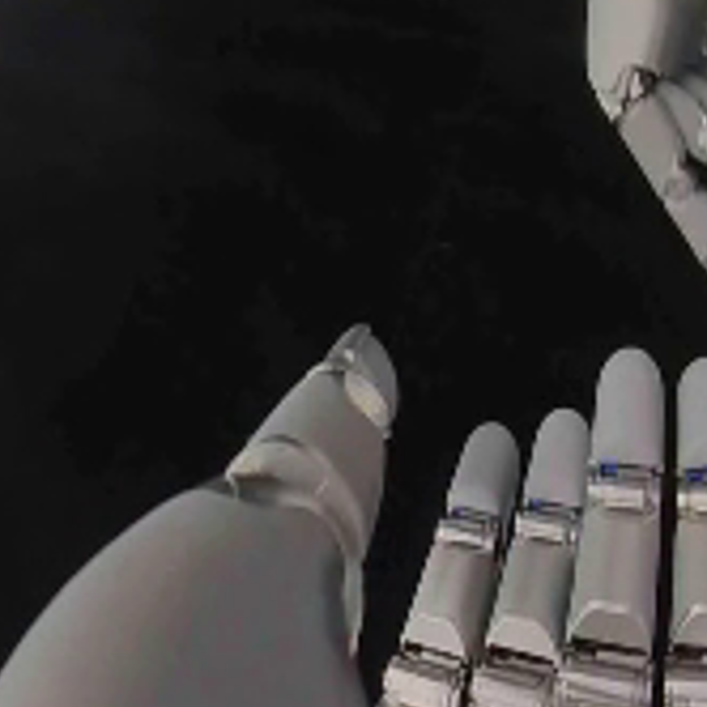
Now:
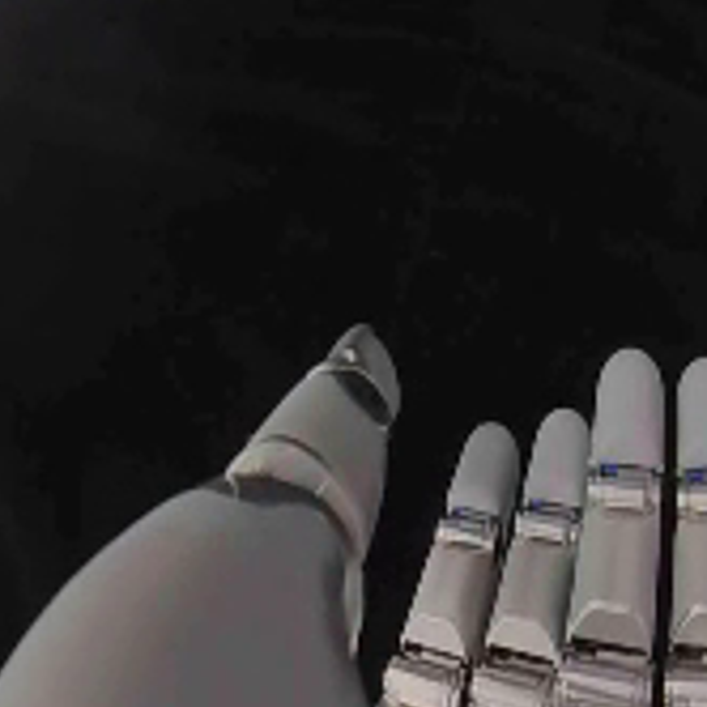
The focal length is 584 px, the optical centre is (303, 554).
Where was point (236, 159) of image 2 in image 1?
[251, 140]
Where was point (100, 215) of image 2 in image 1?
[115, 188]
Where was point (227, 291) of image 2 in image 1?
[240, 268]
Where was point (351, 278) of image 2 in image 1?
[362, 268]
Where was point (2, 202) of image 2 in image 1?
[16, 172]
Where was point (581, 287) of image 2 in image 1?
[584, 279]
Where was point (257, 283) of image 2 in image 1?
[270, 261]
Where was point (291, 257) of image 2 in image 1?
[304, 238]
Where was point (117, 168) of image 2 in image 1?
[132, 143]
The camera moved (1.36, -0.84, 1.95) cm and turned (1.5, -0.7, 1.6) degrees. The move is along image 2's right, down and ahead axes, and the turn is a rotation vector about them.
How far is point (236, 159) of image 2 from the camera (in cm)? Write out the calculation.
Match in image 1: (251, 140)
Lens distortion: too large to triangulate
Depth by eye ~ 66.5 cm
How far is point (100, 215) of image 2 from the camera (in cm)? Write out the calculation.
Match in image 1: (115, 188)
Lens distortion: too large to triangulate
Depth by eye ~ 69.6 cm
